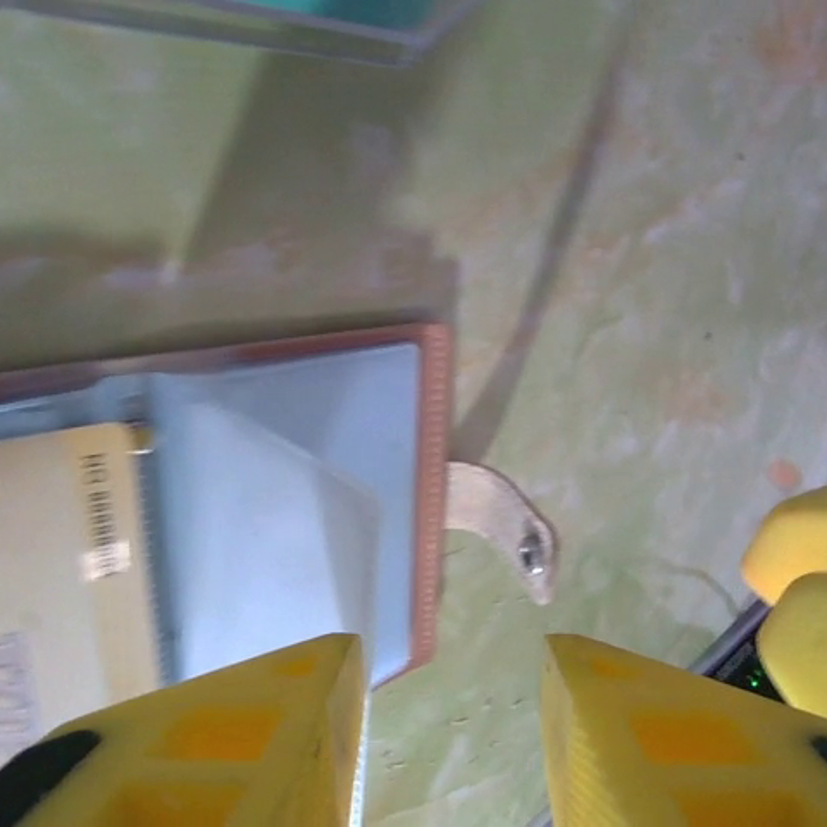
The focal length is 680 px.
**Horizontal alignment with the tan-yellow credit card near column 12, row 578 requires moving which way, left or right?**
Left.

